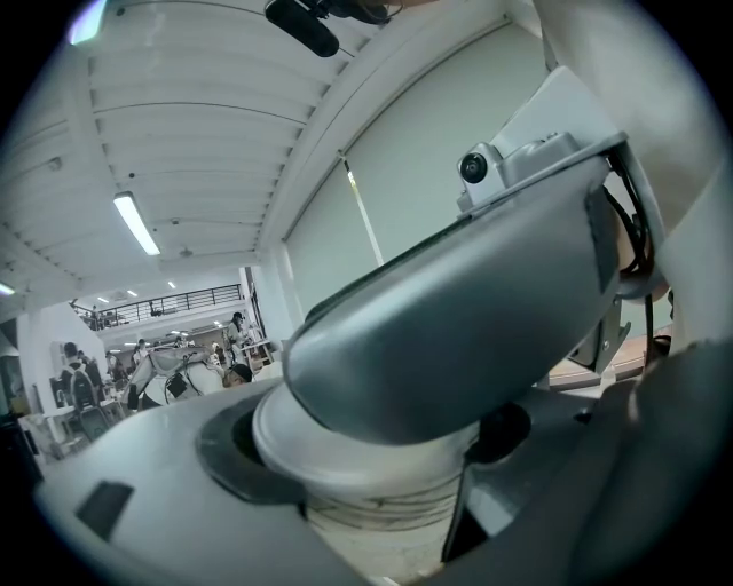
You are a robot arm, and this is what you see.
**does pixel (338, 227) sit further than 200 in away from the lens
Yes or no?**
no

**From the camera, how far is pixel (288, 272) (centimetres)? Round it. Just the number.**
267

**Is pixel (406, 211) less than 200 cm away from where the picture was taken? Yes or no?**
yes

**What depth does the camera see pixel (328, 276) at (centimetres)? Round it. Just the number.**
192

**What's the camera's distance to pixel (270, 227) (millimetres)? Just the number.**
2334

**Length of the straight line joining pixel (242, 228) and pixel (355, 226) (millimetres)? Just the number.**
2208

